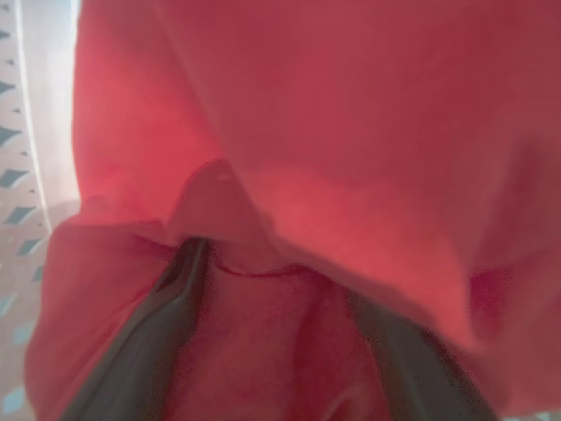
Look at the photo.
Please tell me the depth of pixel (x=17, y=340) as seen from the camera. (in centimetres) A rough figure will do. 10 cm, roughly.
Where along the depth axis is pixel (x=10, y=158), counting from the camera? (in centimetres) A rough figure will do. The depth is 8 cm.
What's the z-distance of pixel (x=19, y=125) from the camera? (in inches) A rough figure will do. Roughly 3 in from the viewpoint.
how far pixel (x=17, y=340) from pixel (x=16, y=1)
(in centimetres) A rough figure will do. 9 cm
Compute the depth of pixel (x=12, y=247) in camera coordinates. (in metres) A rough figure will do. The depth is 0.09 m.
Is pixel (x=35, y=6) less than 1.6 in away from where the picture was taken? Nope
